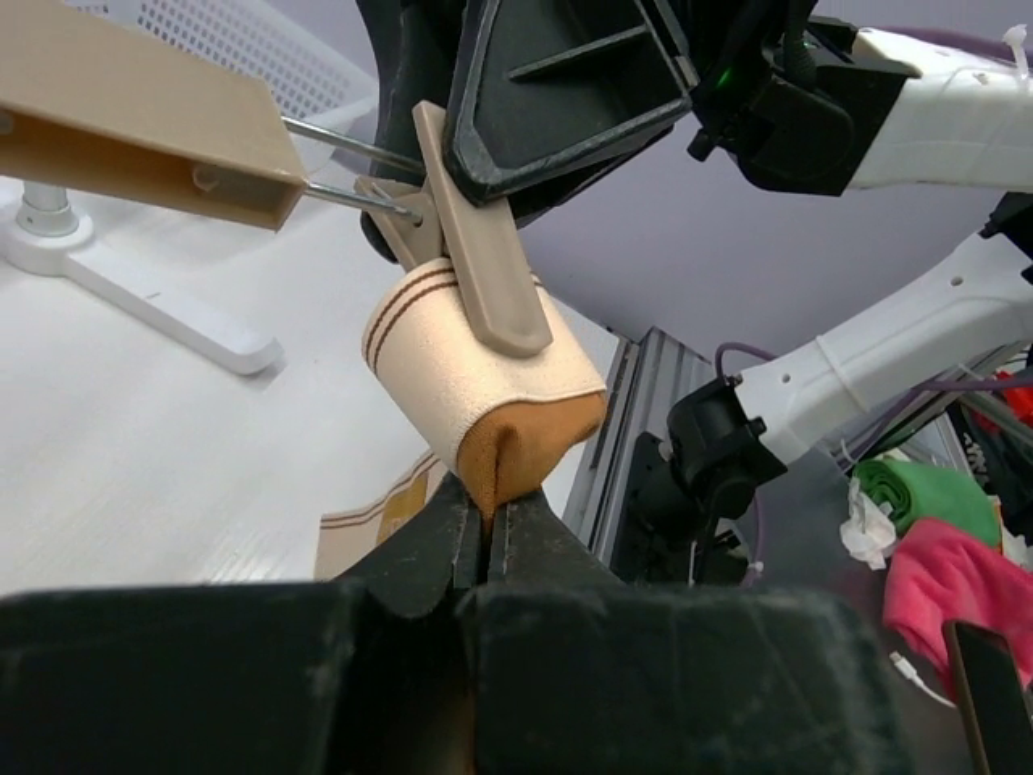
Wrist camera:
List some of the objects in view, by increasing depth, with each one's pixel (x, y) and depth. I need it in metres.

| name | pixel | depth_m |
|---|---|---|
| beige striped cloth | [497, 422] | 0.106 |
| white plastic stand | [46, 238] | 0.440 |
| black smartphone | [991, 701] | 0.557 |
| pink towel | [938, 573] | 0.631 |
| white plastic basket | [307, 78] | 0.671 |
| white tissue | [869, 535] | 0.690 |
| green towel | [914, 491] | 0.705 |

